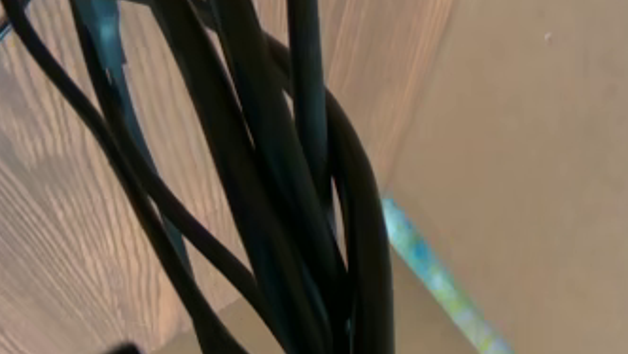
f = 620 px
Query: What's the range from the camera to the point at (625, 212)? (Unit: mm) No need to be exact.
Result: 599 millimeters
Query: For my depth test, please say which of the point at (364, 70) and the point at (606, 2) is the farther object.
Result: the point at (364, 70)
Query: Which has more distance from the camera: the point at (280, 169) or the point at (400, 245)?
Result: the point at (400, 245)
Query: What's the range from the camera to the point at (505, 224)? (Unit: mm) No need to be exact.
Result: 786 millimeters
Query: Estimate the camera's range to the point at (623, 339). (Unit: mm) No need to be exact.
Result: 692 millimeters
